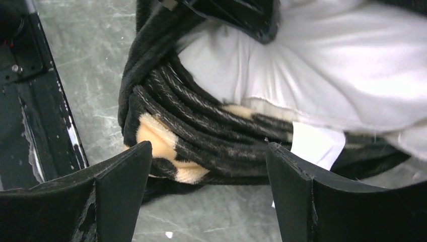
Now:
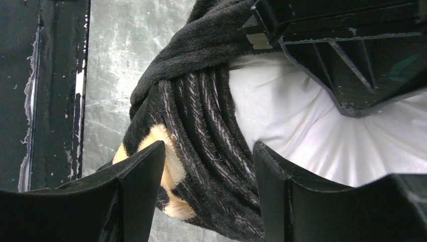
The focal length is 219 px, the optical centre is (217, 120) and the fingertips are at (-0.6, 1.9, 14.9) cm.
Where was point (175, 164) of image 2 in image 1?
[168, 135]
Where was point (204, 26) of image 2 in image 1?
[145, 31]
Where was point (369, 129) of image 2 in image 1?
[284, 44]
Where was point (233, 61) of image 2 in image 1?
[177, 47]
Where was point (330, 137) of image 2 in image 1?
[265, 63]
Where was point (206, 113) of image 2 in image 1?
[174, 90]
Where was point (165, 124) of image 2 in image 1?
[148, 111]
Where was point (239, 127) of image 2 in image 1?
[200, 86]
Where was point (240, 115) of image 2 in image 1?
[197, 78]
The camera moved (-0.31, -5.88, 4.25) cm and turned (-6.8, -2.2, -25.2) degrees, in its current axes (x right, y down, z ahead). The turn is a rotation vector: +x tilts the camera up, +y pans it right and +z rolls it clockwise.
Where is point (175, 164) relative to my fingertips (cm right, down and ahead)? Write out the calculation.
In image 1: (168, 135)
Lens distortion: small
Corrected for the turn = (168, 135) rotated by (6.8, 2.2, 25.2) degrees = (180, 89)
Shift in y = 89 - 164 = -75 px
Pixels from centre = 89 - 120 = -31 px
Depth = (focal length × move down - pixels from centre × move ahead) / shift = (219 × (-5.88) - (-31) × 4.25) / (-75) = (-1287.72 - (-131.75)) / (-75) = -1155.97 / (-75) = 15.4 cm
Right of the camera = (x - centre x) × depth / focal length = (175 - 217) × 15.4 / 219 = -3.0 cm
Down from the camera = (y - centre y) × depth / focal length = (164 - 120) × 15.4 / 219 = 3.1 cm
Offset = (right, down, depth) - fingertips = (-3.0, 3.1, 15.4) - (-0.6, 1.9, 14.9) = (-2.4, 1.2, 0.5) cm
Is that point where the fingertips would close? maybe
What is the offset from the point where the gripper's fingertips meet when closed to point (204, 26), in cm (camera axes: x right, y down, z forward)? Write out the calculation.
In image 1: (145, 31)
Lens distortion: small
Corrected for the turn = (145, 31) rotated by (6.8, 2.2, 25.2) degrees = (202, -22)
Shift in y = -22 - 26 = -48 px
Pixels from centre = -22 - 120 = -142 px
Depth = (focal length × move down - pixels from centre × move ahead) / shift = (219 × (-5.88) - (-142) × 4.25) / (-48) = (-1287.72 - (-603.5)) / (-48) = -684.22 / (-48) = 14.3 cm
Right of the camera = (x - centre x) × depth / focal length = (204 - 217) × 14.3 / 219 = -0.8 cm
Down from the camera = (y - centre y) × depth / focal length = (26 - 120) × 14.3 / 219 = -6.1 cm
Offset = (right, down, depth) - fingertips = (-0.8, -6.1, 14.3) - (-0.6, 1.9, 14.9) = (-0.2, -8.0, -0.6) cm
Is that point where the fingertips would close? no
